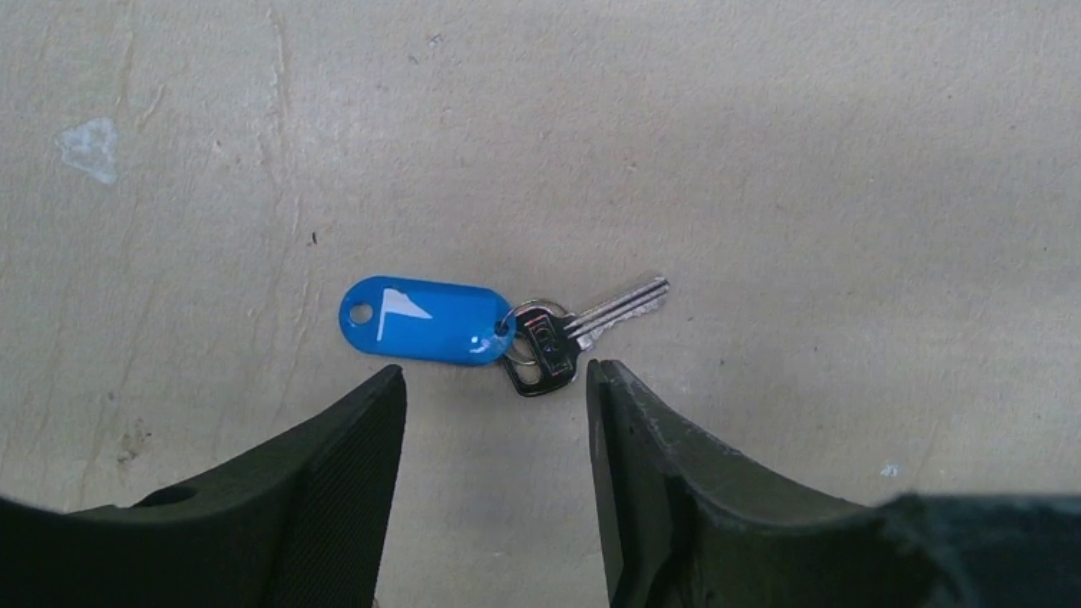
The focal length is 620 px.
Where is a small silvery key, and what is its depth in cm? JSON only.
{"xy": [559, 334], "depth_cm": 17.6}
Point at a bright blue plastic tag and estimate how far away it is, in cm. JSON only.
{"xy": [415, 320], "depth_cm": 17.0}
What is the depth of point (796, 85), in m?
0.17
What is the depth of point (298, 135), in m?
0.17
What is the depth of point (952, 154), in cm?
17.7
